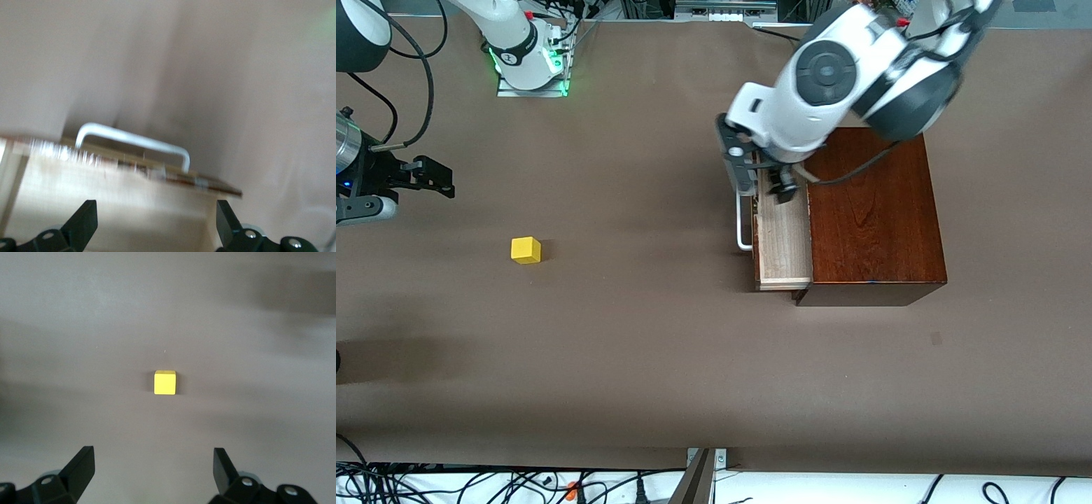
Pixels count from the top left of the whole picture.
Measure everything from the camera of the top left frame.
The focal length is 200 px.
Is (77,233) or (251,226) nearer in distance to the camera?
(77,233)

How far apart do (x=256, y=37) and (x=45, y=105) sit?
502 millimetres

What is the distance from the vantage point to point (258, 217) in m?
0.523

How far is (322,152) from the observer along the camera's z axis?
55.9 centimetres

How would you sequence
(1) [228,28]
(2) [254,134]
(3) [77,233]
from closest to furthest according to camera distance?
1. (3) [77,233]
2. (1) [228,28]
3. (2) [254,134]

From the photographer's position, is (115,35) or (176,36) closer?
(115,35)

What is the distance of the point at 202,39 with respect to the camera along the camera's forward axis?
1.521 ft

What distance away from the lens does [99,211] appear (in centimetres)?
40.7

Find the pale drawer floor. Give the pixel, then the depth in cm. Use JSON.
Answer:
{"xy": [121, 199], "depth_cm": 41.8}

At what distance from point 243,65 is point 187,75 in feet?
0.484

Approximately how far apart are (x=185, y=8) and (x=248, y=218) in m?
0.531

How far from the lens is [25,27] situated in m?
0.386

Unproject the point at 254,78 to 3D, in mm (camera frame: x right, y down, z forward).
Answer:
(210, -122, 499)

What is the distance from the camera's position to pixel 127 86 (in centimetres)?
43.3

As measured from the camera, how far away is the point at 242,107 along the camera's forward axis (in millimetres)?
496

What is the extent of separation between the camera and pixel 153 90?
0.445 metres

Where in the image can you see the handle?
[133,140]

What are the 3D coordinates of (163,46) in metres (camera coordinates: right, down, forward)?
(-0.012, -0.178, 0.445)

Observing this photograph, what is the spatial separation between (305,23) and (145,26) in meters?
0.420
